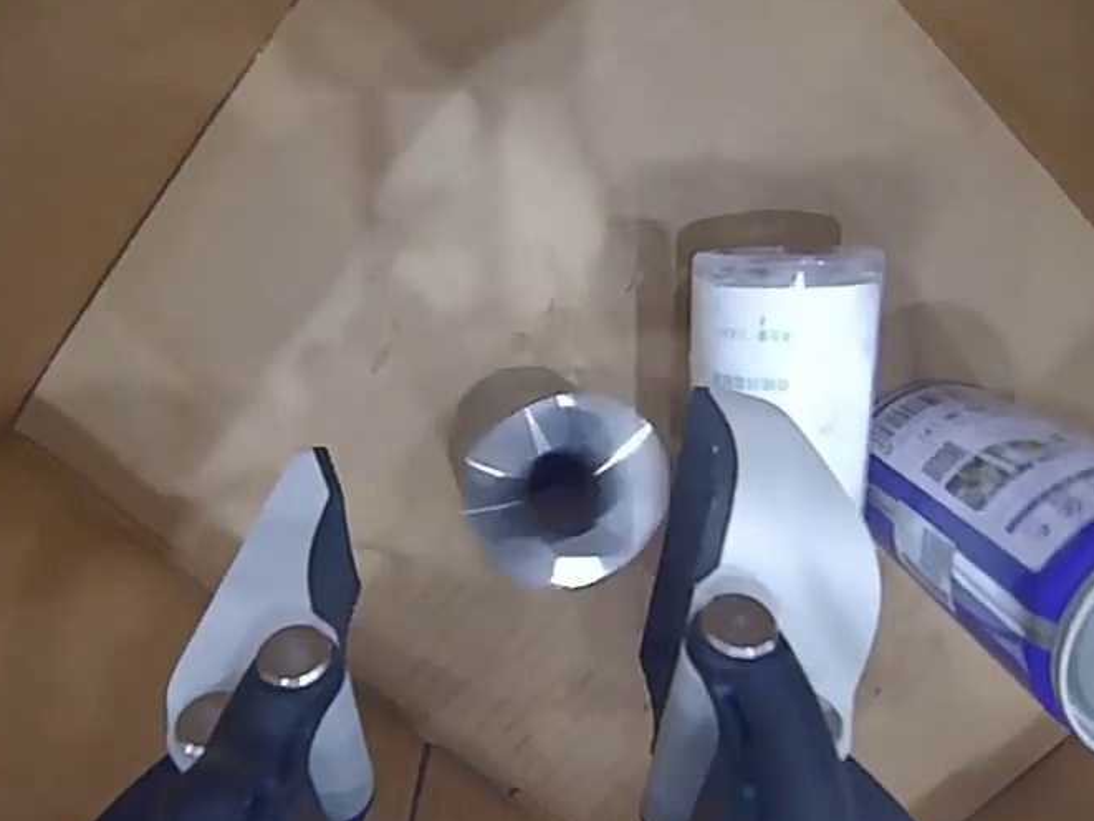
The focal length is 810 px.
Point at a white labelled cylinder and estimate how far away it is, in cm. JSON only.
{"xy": [790, 321], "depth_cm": 16.3}
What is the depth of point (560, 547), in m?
0.193
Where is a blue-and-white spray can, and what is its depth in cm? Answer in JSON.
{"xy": [1046, 522], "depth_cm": 14.1}
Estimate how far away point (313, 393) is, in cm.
20.4
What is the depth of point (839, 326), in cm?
16.4
